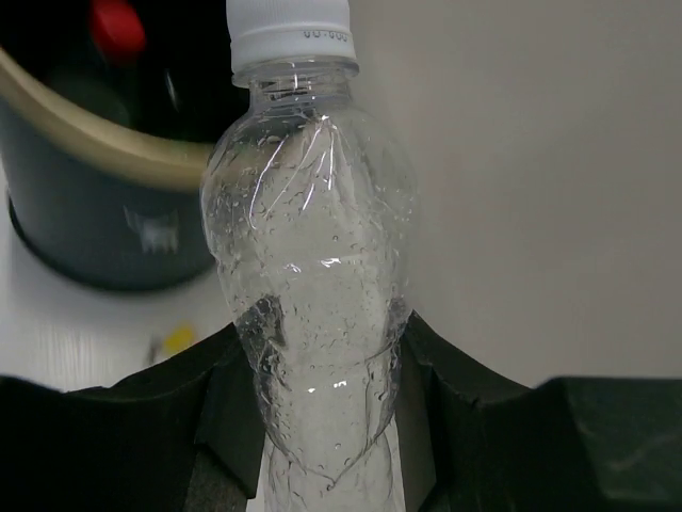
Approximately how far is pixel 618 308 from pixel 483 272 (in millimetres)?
157

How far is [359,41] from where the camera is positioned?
698mm

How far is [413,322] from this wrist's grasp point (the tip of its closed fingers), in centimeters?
4.1

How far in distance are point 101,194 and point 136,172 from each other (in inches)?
2.01

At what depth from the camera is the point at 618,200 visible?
15.21 inches

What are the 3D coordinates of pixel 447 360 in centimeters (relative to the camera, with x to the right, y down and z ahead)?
(2.1, 2.3, 8.9)

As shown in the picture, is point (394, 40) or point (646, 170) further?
point (394, 40)

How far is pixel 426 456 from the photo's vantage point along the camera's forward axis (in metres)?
0.075

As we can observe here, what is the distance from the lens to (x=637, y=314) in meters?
0.377

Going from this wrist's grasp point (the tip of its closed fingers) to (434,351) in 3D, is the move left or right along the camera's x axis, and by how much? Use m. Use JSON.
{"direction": "right", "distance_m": 0.025}

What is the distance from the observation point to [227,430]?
90 millimetres

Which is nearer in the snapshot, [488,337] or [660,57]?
[660,57]

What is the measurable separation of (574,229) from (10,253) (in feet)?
1.847

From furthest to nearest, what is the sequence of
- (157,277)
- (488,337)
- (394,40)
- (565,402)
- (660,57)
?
(394,40)
(488,337)
(157,277)
(660,57)
(565,402)

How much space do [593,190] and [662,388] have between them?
0.433 m

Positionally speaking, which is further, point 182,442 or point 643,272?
point 643,272

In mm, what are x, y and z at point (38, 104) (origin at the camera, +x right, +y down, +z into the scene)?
(-171, -82, 227)

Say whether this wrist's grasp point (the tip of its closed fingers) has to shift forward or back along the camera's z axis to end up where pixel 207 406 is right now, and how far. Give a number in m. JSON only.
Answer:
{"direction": "back", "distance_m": 0.071}

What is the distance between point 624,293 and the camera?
0.384 m

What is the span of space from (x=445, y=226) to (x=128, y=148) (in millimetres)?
413

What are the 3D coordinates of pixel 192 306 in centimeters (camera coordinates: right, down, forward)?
(-18.2, 6.2, 48.0)

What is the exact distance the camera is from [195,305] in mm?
483

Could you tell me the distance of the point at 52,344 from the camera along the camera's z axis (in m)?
0.398

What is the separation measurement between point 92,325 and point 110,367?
0.046 metres

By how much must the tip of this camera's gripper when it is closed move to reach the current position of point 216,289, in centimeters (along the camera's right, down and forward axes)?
(-15.5, 2.5, 35.4)

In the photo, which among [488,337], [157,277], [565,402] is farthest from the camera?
[488,337]

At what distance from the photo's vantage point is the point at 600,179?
398 mm
